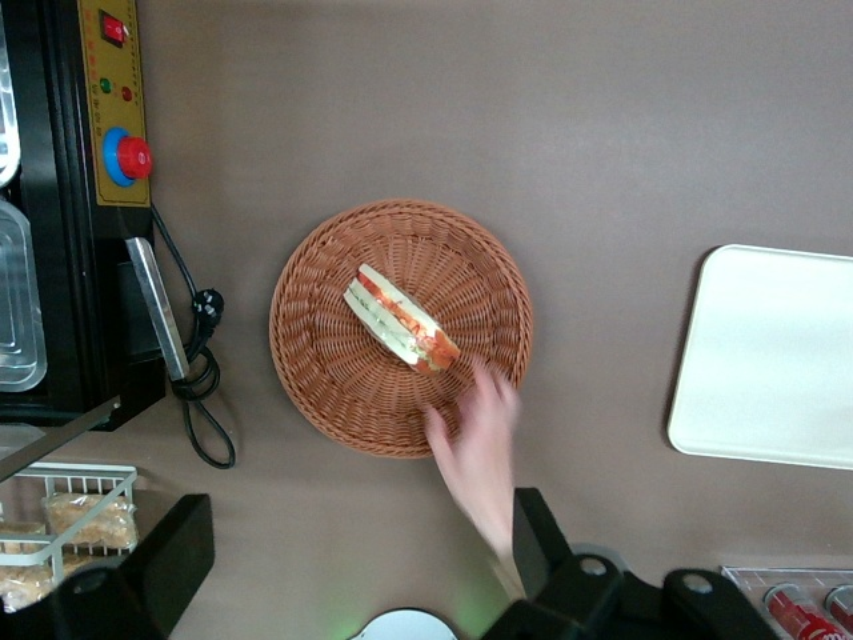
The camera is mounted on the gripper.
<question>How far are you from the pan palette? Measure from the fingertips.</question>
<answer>I don't see the pan palette anywhere in the frame.</answer>
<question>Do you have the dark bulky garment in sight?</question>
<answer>Nope.</answer>
